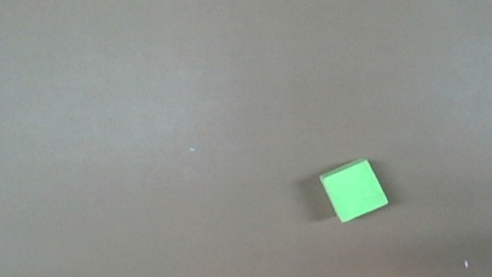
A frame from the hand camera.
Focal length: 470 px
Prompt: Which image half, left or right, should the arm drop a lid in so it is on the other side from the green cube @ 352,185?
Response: left

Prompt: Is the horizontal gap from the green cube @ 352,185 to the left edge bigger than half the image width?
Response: yes

